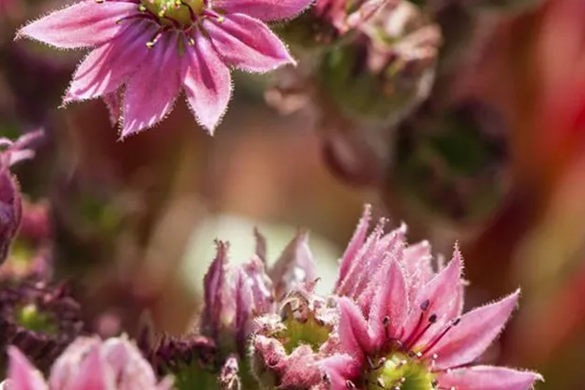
How wide is the flower bud at (x=382, y=61) from the gripper's point of view?
=> The estimated width of the flower bud at (x=382, y=61) is 0.3 in.
